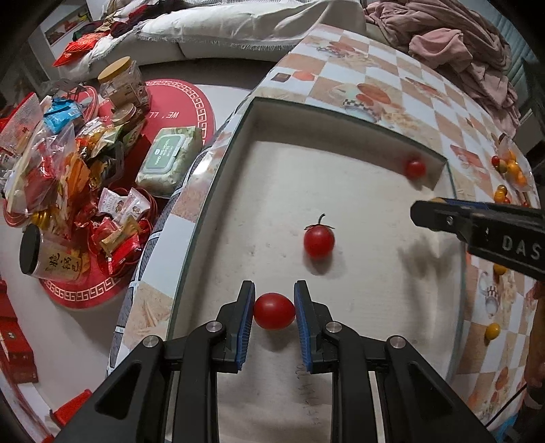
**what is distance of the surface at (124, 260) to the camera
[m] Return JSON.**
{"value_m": 0.29}

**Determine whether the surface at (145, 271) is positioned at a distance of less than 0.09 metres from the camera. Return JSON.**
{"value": false}

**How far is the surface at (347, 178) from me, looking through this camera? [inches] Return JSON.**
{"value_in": 7}

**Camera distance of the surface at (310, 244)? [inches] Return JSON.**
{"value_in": 5}

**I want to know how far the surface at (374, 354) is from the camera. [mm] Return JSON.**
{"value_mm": 63}

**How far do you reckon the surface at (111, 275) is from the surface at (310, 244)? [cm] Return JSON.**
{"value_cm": 36}

